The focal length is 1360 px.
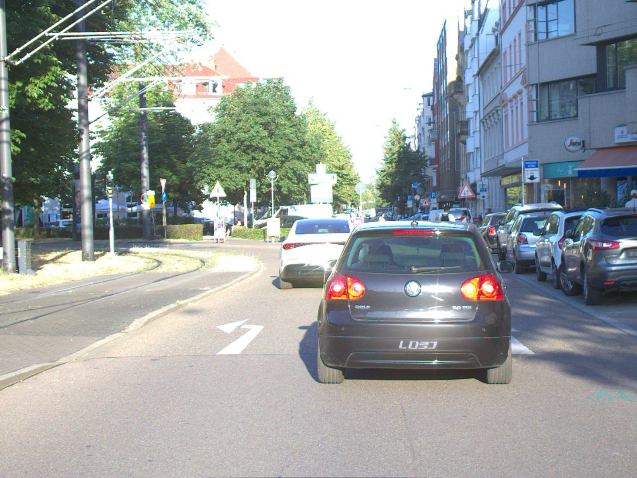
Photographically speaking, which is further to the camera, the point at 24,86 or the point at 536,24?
the point at 536,24

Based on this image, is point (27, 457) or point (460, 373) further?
point (460, 373)

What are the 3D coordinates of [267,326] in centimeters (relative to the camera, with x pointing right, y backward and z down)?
(-71, -1906, 121)

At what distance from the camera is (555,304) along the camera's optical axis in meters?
23.6

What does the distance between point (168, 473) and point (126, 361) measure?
648 centimetres

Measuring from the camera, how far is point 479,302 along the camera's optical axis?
11.5m

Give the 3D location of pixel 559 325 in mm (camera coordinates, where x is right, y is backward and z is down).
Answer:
(3384, -19158, 1206)

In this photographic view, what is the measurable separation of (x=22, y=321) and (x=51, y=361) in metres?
5.05

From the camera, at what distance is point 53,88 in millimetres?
37648

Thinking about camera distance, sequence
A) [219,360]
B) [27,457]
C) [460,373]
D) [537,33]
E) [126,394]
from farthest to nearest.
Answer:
[537,33], [219,360], [126,394], [460,373], [27,457]

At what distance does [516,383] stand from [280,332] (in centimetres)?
669

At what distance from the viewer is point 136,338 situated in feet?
57.7

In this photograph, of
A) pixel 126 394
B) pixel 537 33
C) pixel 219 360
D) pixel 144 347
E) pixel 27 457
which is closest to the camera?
pixel 27 457

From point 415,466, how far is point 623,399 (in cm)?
354

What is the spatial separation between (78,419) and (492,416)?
3179 mm

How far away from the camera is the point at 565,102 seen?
6774cm

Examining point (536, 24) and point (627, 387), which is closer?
point (627, 387)

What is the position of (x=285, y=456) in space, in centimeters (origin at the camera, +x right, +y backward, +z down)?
(-21, -893, 141)

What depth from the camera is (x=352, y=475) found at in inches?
325

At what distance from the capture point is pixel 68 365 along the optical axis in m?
14.3

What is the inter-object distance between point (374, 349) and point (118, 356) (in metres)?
4.96

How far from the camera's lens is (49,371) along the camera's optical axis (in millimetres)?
13509

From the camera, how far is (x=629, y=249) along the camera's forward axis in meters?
21.9
